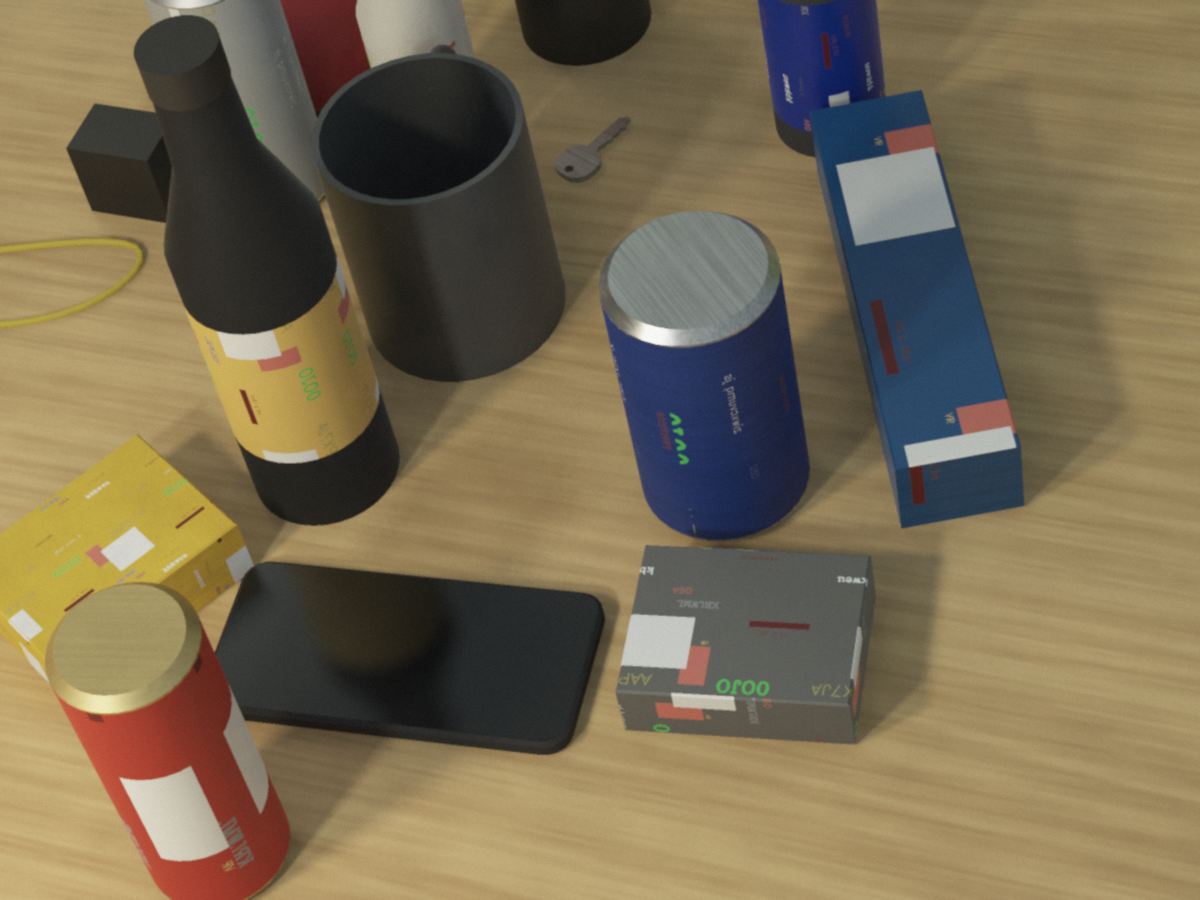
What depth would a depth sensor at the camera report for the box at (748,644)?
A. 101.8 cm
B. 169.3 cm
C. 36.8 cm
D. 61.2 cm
A
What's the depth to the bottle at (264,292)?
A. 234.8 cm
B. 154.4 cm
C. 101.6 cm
C
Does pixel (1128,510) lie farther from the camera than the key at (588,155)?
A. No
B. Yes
A
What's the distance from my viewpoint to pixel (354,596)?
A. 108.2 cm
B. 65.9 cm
A
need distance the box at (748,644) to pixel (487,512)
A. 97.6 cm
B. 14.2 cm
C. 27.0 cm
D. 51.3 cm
B
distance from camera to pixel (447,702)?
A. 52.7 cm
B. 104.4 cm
B
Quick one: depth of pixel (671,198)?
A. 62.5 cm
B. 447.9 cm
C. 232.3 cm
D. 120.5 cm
D
